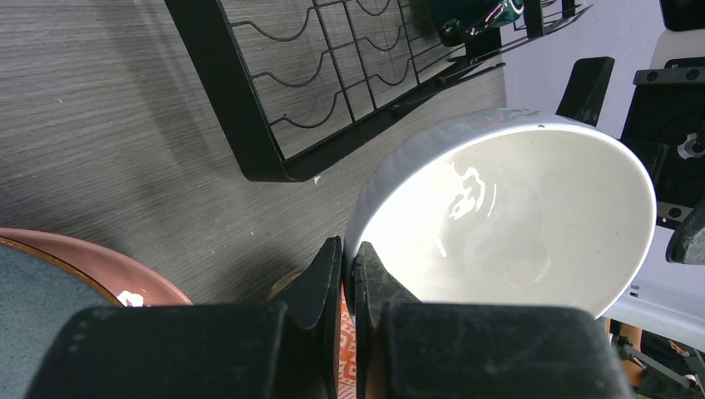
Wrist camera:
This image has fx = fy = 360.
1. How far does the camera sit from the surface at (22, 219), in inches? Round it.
Roughly 7 inches from the viewpoint.
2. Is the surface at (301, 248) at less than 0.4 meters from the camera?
yes
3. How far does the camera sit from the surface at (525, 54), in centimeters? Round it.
Around 67 centimeters.
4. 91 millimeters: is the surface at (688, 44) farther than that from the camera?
yes
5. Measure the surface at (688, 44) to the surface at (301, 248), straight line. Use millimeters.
Approximately 305 millimeters.
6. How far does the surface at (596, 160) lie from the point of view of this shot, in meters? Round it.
Roughly 0.13 meters from the viewpoint.
